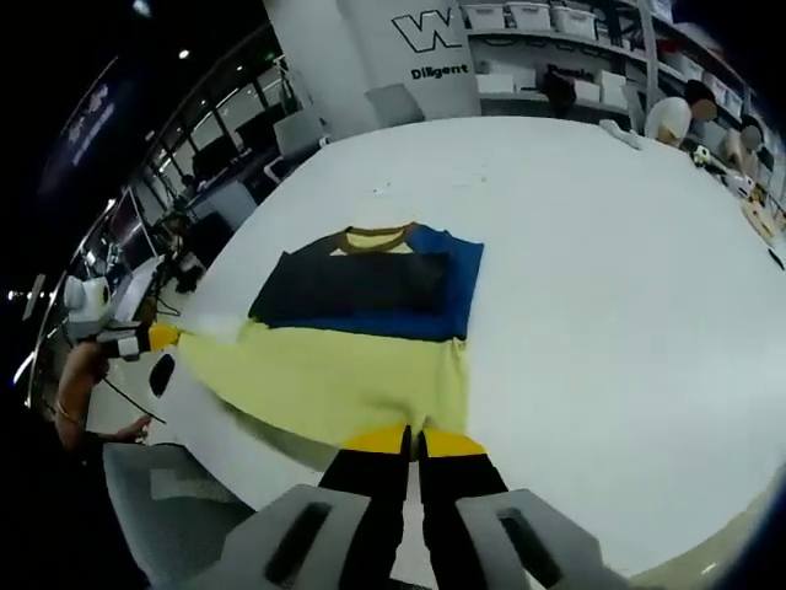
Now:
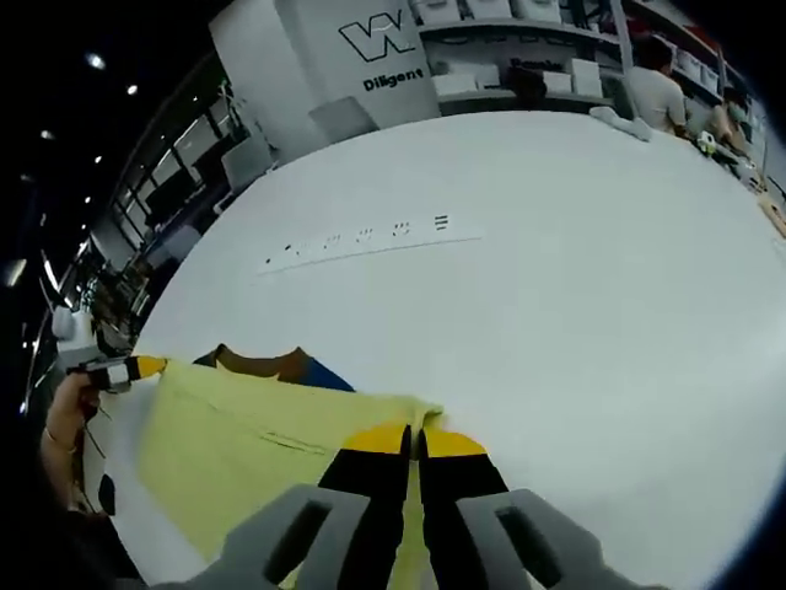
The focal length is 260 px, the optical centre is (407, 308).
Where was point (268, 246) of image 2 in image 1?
[369, 184]
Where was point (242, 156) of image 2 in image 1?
[294, 126]
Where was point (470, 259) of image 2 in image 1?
[498, 195]
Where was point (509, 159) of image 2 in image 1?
[526, 153]
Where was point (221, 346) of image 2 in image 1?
[350, 226]
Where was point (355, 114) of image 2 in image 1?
[404, 101]
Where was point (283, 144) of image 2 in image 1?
[334, 119]
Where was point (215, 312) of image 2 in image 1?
[332, 216]
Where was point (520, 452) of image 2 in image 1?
[519, 253]
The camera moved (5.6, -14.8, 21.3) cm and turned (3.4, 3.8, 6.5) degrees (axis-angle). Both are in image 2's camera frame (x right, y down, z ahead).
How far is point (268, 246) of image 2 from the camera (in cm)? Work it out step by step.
In image 1: (369, 184)
Lens distortion: too large to triangulate
Estimated depth ≈ 35.2 cm
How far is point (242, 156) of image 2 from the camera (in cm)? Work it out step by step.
In image 1: (294, 126)
Lens distortion: too large to triangulate
Estimated depth ≈ 149.5 cm
